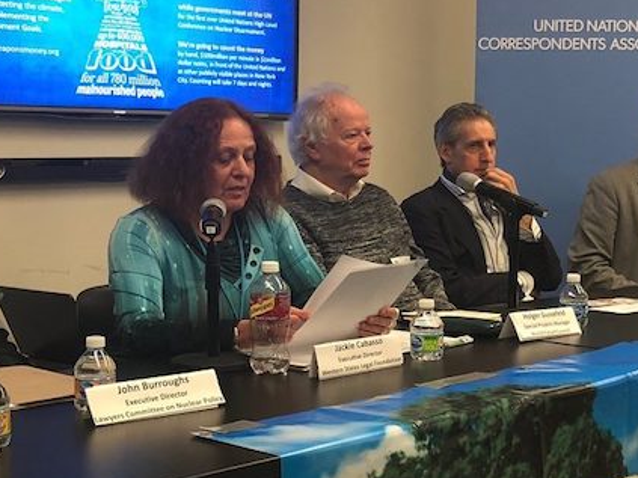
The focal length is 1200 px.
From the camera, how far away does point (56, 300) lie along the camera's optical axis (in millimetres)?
3224

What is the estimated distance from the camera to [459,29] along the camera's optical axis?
4996mm

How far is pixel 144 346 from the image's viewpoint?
232cm

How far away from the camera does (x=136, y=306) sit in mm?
2363

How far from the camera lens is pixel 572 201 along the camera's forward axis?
4.49m

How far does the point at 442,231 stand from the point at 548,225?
1.02 meters

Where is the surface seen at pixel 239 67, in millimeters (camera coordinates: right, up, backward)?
(-270, 582, -4063)

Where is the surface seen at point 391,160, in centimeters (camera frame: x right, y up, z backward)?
(29, 31, -476)

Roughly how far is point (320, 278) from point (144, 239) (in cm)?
51

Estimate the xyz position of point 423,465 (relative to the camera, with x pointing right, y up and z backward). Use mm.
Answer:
(144, -313, -1672)

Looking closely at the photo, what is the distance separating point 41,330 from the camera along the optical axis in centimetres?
325

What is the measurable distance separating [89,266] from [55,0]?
826 millimetres

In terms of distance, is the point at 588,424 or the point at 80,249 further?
the point at 80,249

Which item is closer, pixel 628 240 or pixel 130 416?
pixel 130 416

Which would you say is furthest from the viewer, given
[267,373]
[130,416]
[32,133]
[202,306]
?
[32,133]

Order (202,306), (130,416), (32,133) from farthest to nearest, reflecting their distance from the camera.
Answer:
(32,133) > (202,306) > (130,416)

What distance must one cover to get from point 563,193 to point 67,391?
9.60ft

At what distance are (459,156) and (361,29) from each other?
1.04 metres

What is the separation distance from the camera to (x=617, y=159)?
4.45 meters

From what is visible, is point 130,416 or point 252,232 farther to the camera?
point 252,232

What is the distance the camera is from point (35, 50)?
351 centimetres

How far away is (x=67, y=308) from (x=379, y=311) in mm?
1220

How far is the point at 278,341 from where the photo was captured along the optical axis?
6.85 ft
